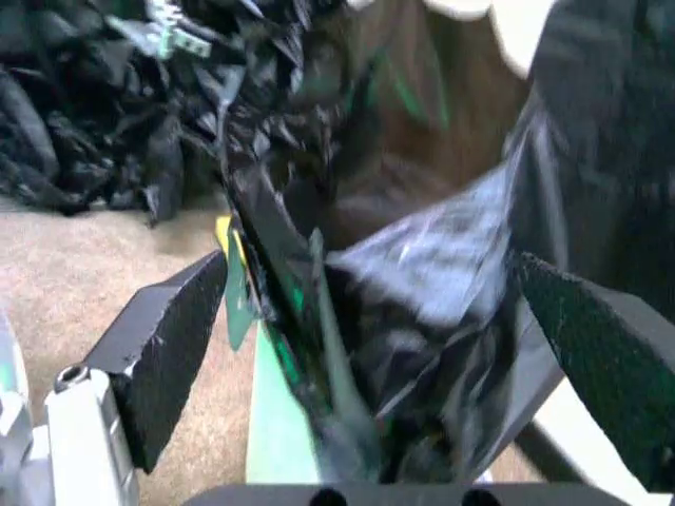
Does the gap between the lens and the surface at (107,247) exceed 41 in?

no

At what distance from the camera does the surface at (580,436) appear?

I'd estimate 18.4 in.

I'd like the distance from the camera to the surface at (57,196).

Somewhere near 24.6 in.

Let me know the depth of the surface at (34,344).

About 17.9 in from the camera.

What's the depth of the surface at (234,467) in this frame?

Around 16.3 in.

